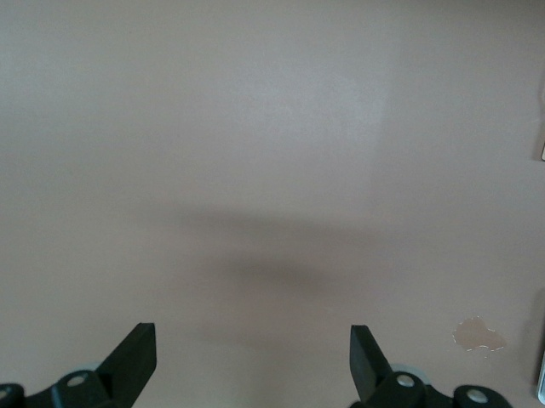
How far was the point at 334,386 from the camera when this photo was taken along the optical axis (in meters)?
0.583

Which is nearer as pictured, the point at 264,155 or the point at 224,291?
the point at 264,155

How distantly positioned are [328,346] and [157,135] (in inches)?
17.92

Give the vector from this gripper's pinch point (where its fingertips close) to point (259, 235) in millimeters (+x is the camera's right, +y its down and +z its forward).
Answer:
(-16, -16, 380)

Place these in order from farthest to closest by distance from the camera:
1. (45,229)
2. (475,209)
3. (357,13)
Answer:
(45,229) → (475,209) → (357,13)

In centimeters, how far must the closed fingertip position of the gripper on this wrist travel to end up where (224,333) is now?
44.9

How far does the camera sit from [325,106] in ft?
1.656

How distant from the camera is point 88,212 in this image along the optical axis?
0.553 metres

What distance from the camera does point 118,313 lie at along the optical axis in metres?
0.581

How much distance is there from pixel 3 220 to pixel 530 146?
867 millimetres

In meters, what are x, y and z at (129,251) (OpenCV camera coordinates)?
(-0.248, 0.074, 0.561)

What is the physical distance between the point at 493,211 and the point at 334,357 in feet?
1.174

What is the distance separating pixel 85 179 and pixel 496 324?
0.728 metres

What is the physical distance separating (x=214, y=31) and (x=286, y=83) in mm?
134

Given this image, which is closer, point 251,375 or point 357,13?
point 357,13

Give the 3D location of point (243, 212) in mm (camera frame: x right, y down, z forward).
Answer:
(-51, 9, 540)

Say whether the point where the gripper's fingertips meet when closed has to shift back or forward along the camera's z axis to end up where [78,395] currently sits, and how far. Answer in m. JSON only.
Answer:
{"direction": "back", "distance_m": 0.067}

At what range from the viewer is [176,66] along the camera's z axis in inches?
19.93

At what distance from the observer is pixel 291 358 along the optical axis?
578mm

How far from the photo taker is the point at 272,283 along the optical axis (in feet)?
1.826

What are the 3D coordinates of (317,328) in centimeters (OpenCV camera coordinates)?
(7.2, 20.8, 56.6)

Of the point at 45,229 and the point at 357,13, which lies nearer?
the point at 357,13

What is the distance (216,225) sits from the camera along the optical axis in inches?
21.47

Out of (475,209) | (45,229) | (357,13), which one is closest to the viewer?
(357,13)

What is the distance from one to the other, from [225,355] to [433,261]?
393 millimetres

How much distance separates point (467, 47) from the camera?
0.481 m

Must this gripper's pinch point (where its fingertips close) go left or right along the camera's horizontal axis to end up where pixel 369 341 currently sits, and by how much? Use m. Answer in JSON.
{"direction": "right", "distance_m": 0.048}
